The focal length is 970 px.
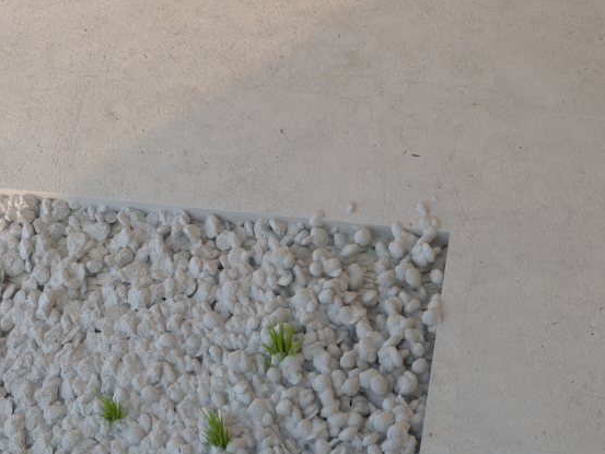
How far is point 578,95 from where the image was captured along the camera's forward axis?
2.40 meters

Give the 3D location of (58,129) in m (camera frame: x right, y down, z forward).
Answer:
(-0.62, -0.25, 2.50)

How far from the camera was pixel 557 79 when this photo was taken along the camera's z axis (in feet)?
8.01

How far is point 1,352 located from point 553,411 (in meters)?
1.19

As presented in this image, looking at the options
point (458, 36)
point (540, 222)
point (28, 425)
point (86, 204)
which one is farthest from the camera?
point (458, 36)

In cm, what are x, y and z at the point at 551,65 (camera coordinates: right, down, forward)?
(64, -42, 247)

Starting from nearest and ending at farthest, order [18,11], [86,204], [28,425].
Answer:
[28,425] → [86,204] → [18,11]

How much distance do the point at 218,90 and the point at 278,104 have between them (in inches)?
6.8

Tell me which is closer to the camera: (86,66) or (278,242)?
(278,242)

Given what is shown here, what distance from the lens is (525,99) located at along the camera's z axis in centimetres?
241

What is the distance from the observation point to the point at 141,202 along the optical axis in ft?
7.64

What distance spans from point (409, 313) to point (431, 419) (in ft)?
0.86

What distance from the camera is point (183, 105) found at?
2.51 meters

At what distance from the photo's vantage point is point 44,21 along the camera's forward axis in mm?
2778

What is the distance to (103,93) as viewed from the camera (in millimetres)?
2570

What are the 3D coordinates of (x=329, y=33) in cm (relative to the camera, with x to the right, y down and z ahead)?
(8, -52, 263)

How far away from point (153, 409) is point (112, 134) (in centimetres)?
80

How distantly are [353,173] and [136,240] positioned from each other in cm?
54

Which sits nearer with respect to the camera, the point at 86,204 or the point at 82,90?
the point at 86,204

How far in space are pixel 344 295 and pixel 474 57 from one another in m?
0.81

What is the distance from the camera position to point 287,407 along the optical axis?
1.90 m

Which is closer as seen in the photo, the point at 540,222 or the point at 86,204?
the point at 540,222

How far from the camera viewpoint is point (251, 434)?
1926 millimetres
